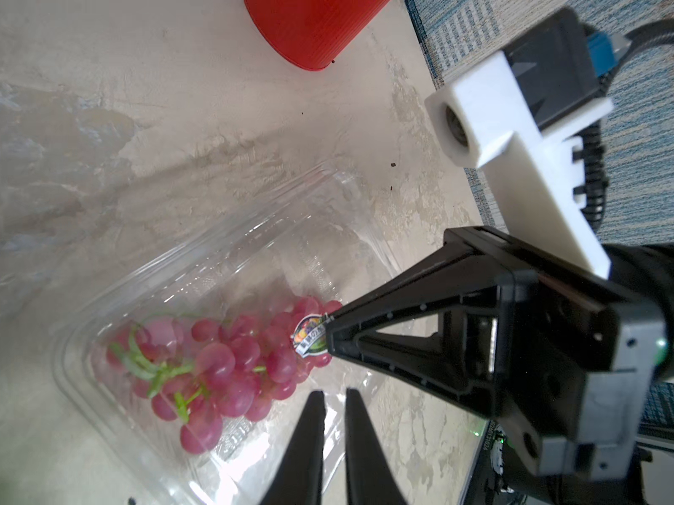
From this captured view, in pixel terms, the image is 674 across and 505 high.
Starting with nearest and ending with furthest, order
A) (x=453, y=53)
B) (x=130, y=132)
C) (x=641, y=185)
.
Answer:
1. (x=130, y=132)
2. (x=641, y=185)
3. (x=453, y=53)

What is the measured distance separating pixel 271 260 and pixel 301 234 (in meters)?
0.037

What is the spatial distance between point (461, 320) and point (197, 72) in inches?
9.11

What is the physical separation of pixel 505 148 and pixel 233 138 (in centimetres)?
18.4

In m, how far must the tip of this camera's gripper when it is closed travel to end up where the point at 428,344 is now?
0.072

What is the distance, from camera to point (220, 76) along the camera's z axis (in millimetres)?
215

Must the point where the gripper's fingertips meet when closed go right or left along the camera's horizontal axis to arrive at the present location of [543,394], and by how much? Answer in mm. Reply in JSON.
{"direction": "right", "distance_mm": 80}

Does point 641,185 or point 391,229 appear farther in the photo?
point 641,185

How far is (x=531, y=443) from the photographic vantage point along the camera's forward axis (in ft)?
0.362

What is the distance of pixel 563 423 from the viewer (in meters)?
0.104

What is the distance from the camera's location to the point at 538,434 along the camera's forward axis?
4.08 inches

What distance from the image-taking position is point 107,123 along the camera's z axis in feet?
0.536

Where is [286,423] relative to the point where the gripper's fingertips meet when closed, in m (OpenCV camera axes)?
(-0.036, 0.066, 0.108)

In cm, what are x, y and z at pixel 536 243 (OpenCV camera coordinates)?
(9.0, -0.4, 12.7)

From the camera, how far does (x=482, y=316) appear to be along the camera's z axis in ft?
0.389

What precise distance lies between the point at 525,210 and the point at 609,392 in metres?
0.067

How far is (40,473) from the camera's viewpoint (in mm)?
128

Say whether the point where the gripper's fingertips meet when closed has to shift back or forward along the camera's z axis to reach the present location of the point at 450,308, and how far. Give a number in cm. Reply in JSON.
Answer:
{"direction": "forward", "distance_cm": 2.3}

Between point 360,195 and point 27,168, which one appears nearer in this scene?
point 27,168

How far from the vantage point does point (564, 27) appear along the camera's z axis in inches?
3.60

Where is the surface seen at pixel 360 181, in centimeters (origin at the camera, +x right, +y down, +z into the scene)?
(2.5, -7.2, 30.2)

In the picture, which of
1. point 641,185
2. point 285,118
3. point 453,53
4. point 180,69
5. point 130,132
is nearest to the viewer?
point 130,132

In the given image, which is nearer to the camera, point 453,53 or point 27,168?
point 27,168

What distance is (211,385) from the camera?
5.65 inches

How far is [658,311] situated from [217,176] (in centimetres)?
22.8

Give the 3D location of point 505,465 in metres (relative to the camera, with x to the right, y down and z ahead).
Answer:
(0.209, 0.247, 0.357)
